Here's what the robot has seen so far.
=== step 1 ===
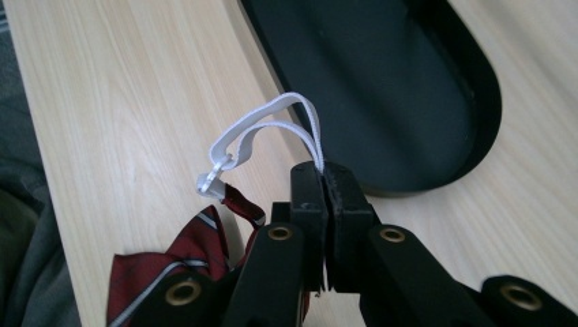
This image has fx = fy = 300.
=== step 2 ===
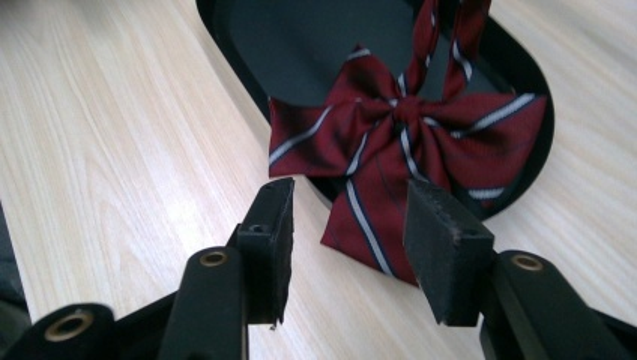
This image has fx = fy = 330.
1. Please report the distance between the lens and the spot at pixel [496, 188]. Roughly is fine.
162 mm
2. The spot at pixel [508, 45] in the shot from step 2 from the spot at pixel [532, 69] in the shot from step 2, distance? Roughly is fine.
23 mm
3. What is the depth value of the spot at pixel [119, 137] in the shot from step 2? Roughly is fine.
254 mm
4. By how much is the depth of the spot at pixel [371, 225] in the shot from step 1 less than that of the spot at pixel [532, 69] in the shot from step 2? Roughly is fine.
120 mm
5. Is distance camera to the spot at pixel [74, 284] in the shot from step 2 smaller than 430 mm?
yes
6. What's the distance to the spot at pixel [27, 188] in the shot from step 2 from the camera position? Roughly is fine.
248 mm
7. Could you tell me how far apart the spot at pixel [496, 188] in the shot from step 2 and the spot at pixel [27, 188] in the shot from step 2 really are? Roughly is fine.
323 mm
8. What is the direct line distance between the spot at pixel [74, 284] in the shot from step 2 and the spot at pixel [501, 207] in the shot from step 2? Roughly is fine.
269 mm
